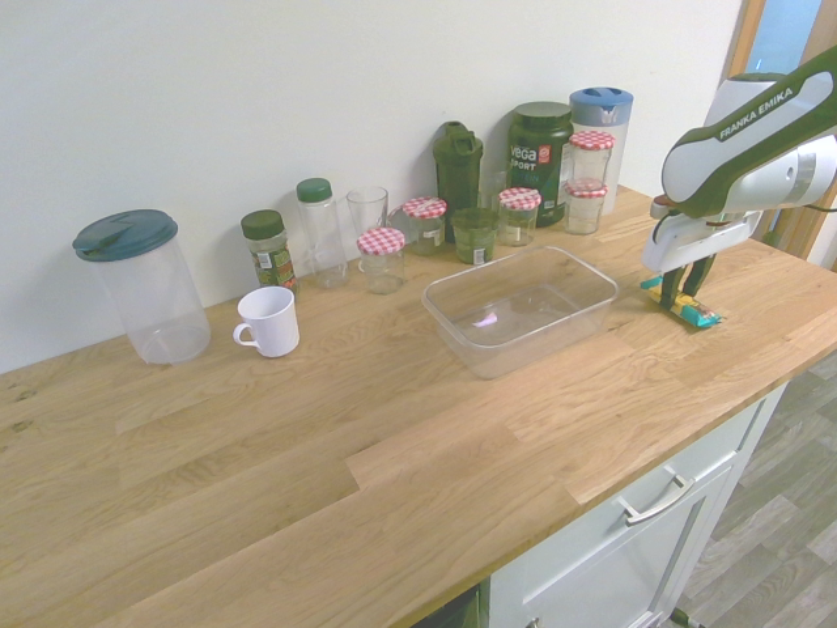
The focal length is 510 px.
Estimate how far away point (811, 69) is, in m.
0.429
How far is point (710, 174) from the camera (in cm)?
53.8
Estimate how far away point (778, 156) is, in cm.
48.2
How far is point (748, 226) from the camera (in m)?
0.763
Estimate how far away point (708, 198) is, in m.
0.555
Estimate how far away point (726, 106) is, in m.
0.618
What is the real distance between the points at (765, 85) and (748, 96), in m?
0.018
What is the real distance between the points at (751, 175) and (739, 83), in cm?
13.7
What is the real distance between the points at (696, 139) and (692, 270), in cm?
30.8
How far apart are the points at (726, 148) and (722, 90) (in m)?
0.162
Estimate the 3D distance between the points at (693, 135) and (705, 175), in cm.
5.3
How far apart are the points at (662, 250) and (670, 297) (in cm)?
13.5
